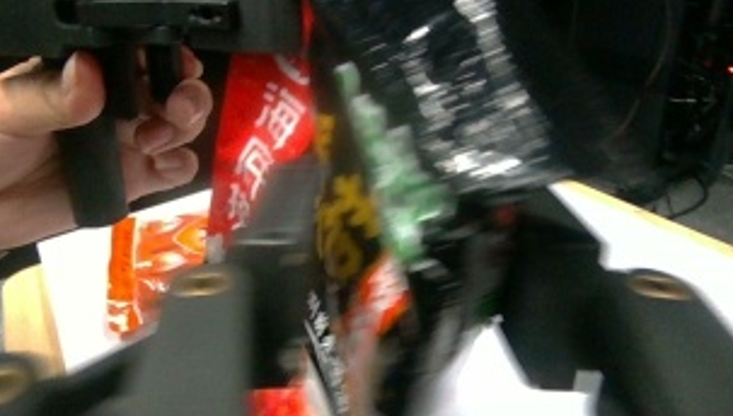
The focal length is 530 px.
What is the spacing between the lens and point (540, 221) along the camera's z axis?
3.19 inches

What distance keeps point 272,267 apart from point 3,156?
0.585ft

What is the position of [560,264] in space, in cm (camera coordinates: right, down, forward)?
(2.8, 0.8, 7.8)

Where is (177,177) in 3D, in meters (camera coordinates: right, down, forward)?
(-0.094, -0.015, 0.256)

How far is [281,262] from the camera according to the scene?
0.077 meters

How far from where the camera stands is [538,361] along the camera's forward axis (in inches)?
3.28

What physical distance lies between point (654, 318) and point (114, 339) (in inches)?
16.95

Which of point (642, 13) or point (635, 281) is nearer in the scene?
point (635, 281)

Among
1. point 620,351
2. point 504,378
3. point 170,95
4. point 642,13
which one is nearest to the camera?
point 620,351

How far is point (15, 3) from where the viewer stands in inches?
6.18

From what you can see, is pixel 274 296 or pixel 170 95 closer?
pixel 274 296

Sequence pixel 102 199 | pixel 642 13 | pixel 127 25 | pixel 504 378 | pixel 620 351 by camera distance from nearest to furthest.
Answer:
1. pixel 620 351
2. pixel 127 25
3. pixel 102 199
4. pixel 504 378
5. pixel 642 13

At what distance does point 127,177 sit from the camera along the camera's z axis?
0.781 feet

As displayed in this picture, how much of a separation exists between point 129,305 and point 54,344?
6.8 centimetres

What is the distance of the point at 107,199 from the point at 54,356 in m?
0.256

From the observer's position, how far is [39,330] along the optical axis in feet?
1.435

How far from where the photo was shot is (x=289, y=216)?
81 millimetres

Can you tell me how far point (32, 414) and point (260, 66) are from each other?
135mm

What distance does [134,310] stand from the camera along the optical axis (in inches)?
16.55

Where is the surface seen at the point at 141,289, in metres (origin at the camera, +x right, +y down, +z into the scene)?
(-0.188, 0.068, 0.436)

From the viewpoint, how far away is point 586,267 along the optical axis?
0.255 ft

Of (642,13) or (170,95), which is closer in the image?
(170,95)

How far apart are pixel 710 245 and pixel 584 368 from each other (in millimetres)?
485
